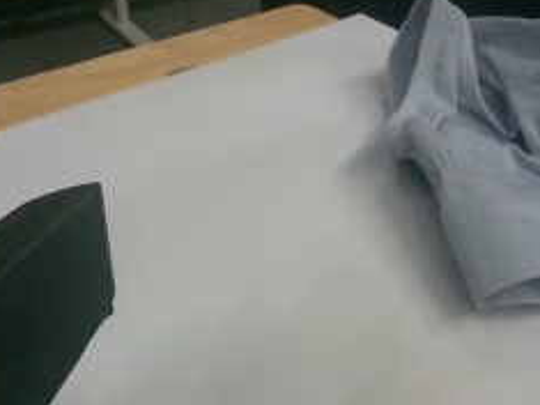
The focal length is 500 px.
**Question:** how far away is the surface at (141,231) from the camera in this shot
(Unit: mm)
**Answer:** The depth is 331 mm.

**Question:** In terms of distance to the camera, which is greater: the surface at (127,376) or the surface at (359,235)?
**Answer:** The surface at (359,235) is more distant.

**Question:** How long would a straight line from the surface at (141,231) to the surface at (403,364) be, in mm?
**Answer:** Best guess: 181 mm.

